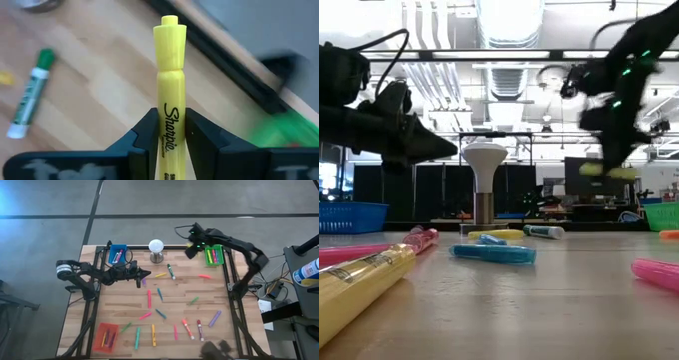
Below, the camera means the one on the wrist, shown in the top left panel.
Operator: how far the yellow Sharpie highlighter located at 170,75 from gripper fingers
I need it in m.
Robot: 0.033 m
